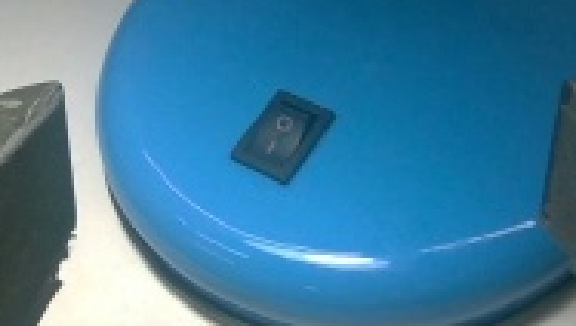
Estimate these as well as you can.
Compute the depth of the black rocker switch at pixel [281, 130] in camera coordinates. Around 15.1 cm.
Compute the depth of pixel [251, 189] in camera coordinates. Around 14.6 cm.
Compute the depth of pixel [275, 247] in camera coordinates. Around 13.9 cm.
Compute the depth of pixel [266, 103] in camera coordinates. Around 15.6 cm.
Compute the depth of pixel [451, 161] in camera coordinates. Around 14.3 cm.
